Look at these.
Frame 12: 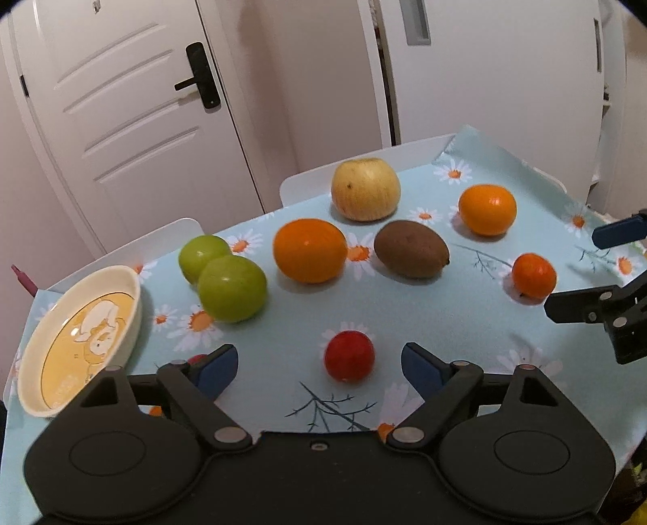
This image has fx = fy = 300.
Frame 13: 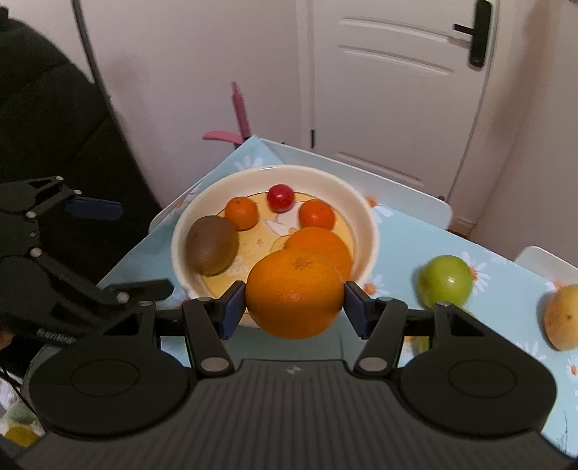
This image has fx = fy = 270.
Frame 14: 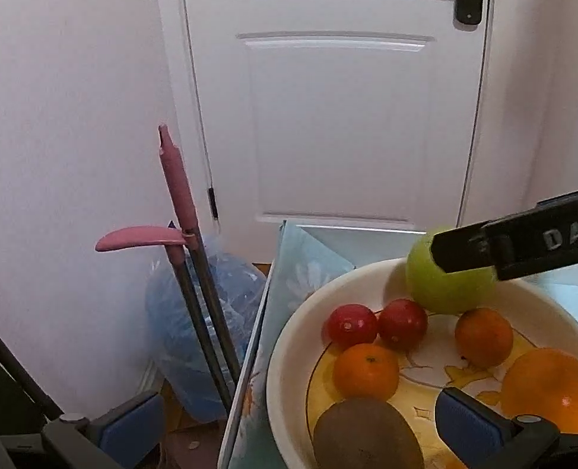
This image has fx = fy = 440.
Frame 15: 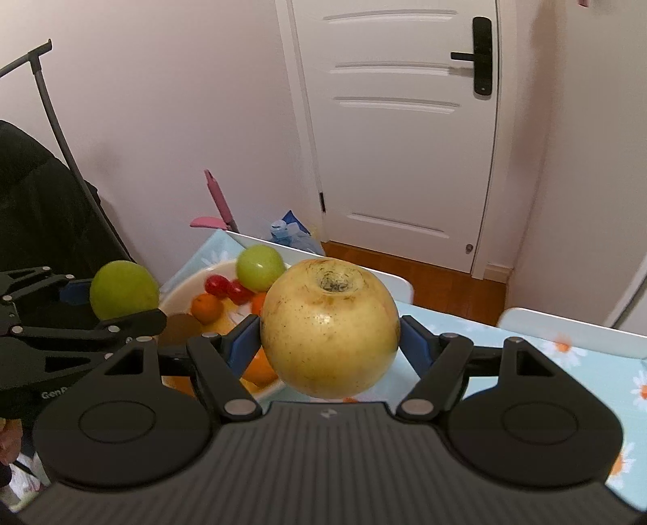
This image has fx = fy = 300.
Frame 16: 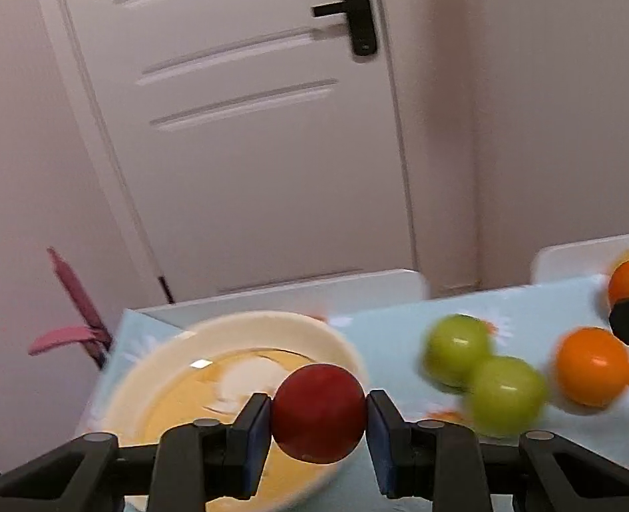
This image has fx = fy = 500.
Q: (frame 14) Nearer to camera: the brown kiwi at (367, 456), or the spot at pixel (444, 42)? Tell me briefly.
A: The brown kiwi at (367, 456), I think.
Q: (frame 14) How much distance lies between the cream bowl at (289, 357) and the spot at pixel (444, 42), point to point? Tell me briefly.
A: Close to 101.5 cm.
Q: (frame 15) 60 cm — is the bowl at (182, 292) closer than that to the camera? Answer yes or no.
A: Yes
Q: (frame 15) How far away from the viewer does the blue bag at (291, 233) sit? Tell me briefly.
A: Close to 100.9 cm.
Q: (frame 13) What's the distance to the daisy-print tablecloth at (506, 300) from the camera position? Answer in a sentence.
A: Its depth is about 21.3 cm.
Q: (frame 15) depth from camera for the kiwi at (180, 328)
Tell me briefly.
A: 29.1 cm.
